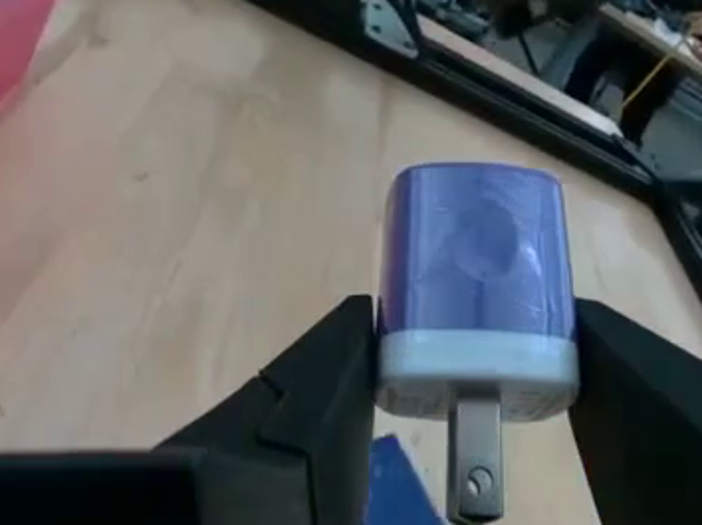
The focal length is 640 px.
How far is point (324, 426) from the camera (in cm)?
6.5
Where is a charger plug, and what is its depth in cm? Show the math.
Pixel: (474, 280)
Opposite edges: (379, 344), (574, 344)
Span in pixels = 574 - 379 = 195 px
True span ≈ 2.6 cm
Distance from the camera = focal length × true span / span in pixels = 640 × 2.6 / 195 = 8.5 cm
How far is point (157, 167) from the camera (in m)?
0.312
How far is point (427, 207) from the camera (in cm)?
9.0
